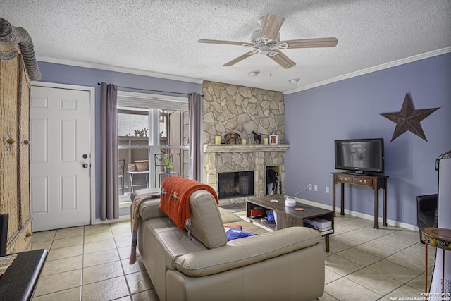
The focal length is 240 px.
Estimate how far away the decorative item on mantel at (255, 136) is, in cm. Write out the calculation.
Endpoints: (254, 130), (258, 143)
Real span ≈ 29.7 cm
Apparent span = √((258 − 254)² + (143 − 130)²) = 14 px
Distance = focal length × real span ÷ apparent span = 240 × 29.7 ÷ 14 = 509.1 cm
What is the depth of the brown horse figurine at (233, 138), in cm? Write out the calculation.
Endpoints: (224, 138), (241, 138)
Real span ≈ 35.3 cm
Apparent span = 241 − 224 = 17 px
Distance = focal length × real span ÷ apparent span = 240 × 35.3 ÷ 17 = 498.4 cm
